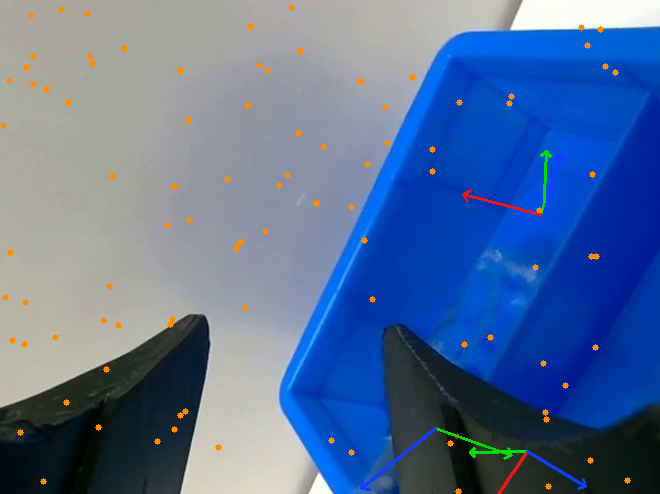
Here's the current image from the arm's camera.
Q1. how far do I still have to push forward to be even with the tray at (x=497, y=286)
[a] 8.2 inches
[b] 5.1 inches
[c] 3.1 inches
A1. c

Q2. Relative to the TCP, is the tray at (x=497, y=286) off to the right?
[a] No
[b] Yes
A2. b

